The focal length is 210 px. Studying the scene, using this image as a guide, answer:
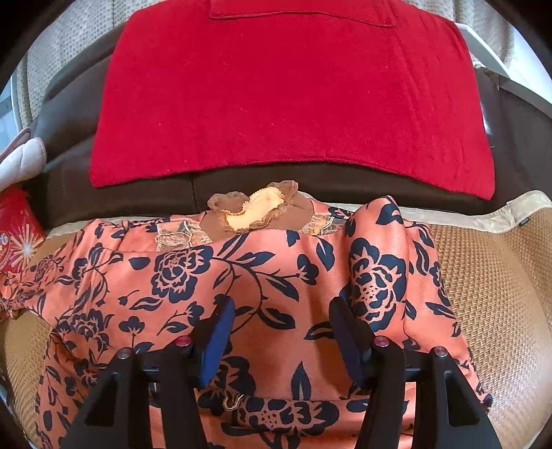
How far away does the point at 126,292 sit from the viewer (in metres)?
0.191

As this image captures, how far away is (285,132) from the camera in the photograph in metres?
0.298

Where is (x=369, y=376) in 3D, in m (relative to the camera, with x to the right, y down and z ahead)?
(0.034, 0.050, 0.062)

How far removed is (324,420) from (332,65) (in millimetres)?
453

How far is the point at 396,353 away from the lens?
6.4 cm

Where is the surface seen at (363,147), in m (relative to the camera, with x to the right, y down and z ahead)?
(0.136, -0.148, 0.295)

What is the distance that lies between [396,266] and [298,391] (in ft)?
0.381

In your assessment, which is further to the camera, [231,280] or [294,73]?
[294,73]

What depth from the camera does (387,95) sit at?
0.879ft

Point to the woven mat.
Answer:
(490,276)

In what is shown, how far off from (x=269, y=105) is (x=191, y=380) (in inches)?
13.72

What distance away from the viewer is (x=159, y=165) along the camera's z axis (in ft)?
1.036

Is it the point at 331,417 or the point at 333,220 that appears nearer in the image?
the point at 331,417

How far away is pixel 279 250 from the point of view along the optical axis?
0.643 ft

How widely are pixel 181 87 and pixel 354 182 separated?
13.67 inches

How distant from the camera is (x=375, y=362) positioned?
66mm

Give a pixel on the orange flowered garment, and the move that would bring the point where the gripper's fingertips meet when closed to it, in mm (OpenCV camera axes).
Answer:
[242, 287], offset (-31, 2, 43)

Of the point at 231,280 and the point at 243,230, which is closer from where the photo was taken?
the point at 231,280

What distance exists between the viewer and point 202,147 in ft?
1.018
